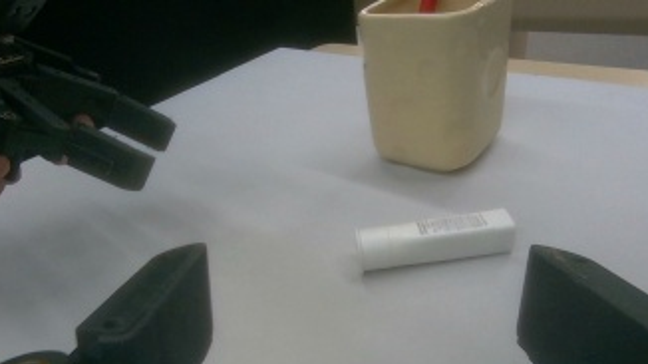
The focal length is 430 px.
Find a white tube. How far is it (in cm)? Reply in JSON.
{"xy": [476, 233], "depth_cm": 24.0}
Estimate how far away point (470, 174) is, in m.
0.319
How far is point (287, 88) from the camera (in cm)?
52.5
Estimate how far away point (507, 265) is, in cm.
24.3
